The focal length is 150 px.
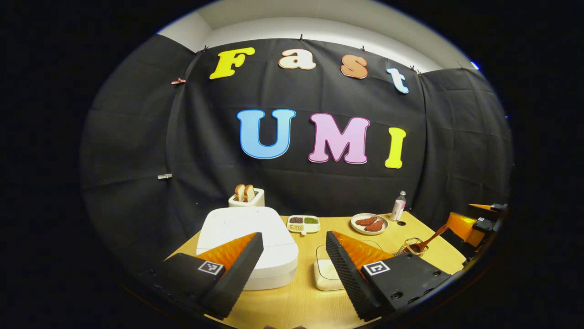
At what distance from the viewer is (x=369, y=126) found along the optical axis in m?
0.73

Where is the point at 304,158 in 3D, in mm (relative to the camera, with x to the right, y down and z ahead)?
(62, -59, 780)

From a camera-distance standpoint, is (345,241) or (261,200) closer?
(345,241)

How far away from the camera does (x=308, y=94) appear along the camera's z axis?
73.4 centimetres

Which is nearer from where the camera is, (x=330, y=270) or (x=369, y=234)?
(x=330, y=270)

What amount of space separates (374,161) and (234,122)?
0.85 metres

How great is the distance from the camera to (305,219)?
699 millimetres

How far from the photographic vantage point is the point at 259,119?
760 mm

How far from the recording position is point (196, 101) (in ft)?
2.26

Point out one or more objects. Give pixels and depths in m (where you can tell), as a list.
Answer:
- holder (410, 246)
- white rice cooker (272, 253): 0.241 m

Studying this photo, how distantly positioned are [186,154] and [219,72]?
654 millimetres

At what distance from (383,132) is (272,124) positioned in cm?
65.7

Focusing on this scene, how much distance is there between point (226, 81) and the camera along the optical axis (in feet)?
2.30

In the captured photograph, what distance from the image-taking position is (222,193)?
802mm

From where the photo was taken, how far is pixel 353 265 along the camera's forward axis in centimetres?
7.2

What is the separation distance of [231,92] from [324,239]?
101.5cm

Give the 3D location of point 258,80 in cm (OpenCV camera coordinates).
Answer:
(-21.2, -60.0, 71.4)
